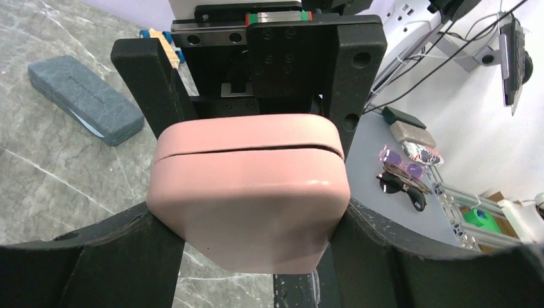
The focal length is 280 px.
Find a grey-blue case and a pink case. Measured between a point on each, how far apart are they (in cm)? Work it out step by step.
Grey-blue case: at (63, 79), depth ≈ 39.9 cm
Pink case: at (248, 194), depth ≈ 9.0 cm
Offset in the image plane ≈ 32.0 cm
Depth offset = 39.9 - 9.0 = 30.9 cm
Straight-line distance = sqrt(offset in the image plane^2 + depth offset^2) = sqrt(32.0^2 + 30.9^2) = 44.5 cm
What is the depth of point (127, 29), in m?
0.588
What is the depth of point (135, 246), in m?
0.085
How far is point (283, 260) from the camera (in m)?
0.159
